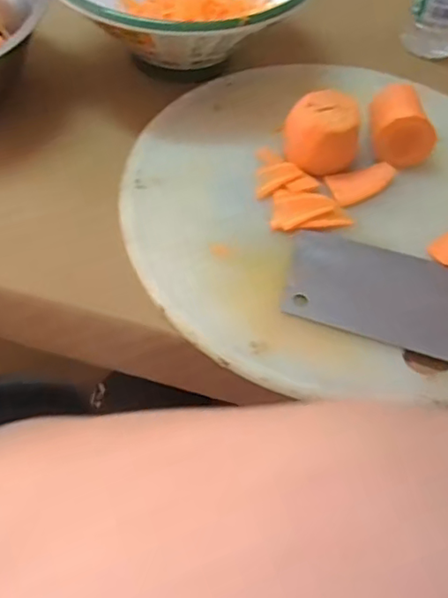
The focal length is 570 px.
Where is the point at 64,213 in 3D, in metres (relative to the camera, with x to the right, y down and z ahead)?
(-0.122, -0.065, 0.431)

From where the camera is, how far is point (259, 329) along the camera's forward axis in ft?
1.229

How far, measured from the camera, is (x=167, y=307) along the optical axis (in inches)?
15.12

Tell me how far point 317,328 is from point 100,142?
254 millimetres

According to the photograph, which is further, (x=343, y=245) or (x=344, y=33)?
(x=344, y=33)

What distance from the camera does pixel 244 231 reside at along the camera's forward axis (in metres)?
0.417

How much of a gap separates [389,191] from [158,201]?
18.9 cm

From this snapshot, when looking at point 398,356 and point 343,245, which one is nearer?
point 398,356

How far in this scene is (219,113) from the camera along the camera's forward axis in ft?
1.640

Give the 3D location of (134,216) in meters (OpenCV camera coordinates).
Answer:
(-0.067, -0.062, 0.423)

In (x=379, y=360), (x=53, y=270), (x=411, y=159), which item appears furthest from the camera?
(x=411, y=159)

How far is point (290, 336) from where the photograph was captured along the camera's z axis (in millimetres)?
372

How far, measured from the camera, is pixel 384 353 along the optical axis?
36.9 cm

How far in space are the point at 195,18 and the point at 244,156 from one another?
12.5 centimetres

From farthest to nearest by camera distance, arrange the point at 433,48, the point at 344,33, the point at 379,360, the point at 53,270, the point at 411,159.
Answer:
the point at 344,33, the point at 433,48, the point at 411,159, the point at 53,270, the point at 379,360

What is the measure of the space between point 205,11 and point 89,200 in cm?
19.3

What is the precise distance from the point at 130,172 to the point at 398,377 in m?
0.255

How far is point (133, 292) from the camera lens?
391mm

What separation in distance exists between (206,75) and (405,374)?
13.98 inches

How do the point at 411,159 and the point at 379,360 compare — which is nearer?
the point at 379,360

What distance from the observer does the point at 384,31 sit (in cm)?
72.0

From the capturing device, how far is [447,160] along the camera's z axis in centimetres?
47.3

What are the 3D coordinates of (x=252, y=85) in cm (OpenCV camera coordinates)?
(2.7, -20.1, 52.8)
